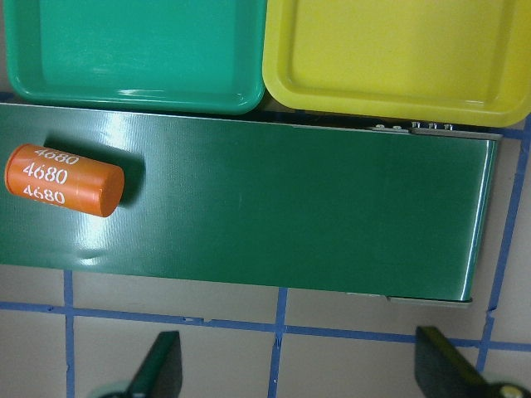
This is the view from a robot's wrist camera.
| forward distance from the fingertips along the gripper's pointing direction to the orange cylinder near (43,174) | 17.3 centimeters |
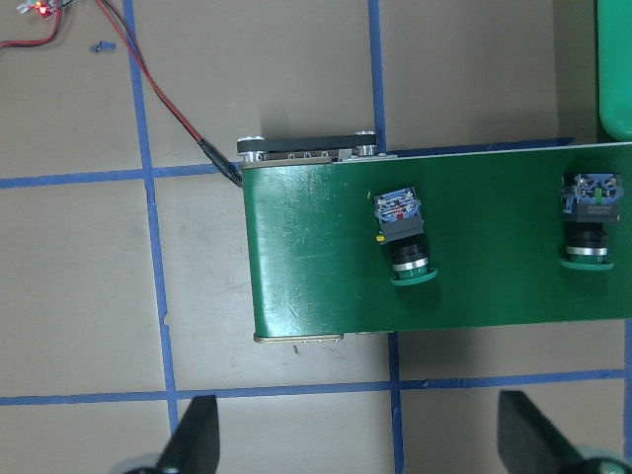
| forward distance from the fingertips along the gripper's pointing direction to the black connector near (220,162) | 31.1 centimeters |
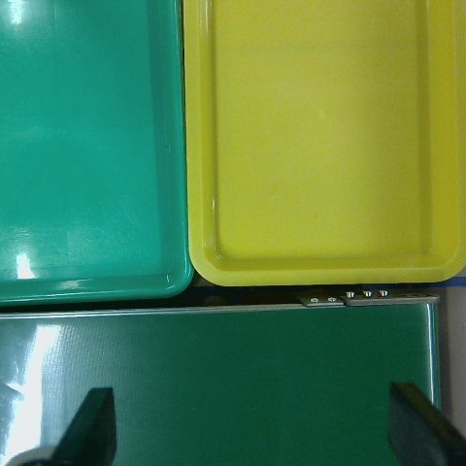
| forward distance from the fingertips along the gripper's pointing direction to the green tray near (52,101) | 30.9 centimeters |
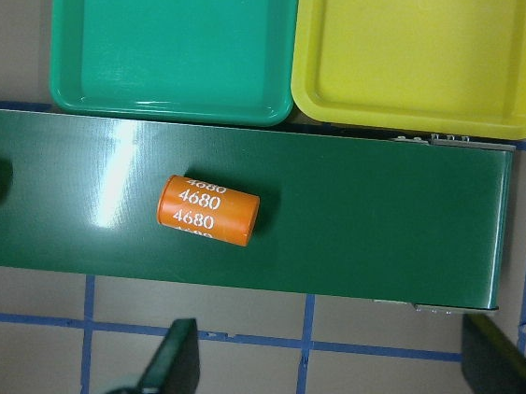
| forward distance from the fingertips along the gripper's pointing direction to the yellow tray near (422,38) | 32.2 centimeters |
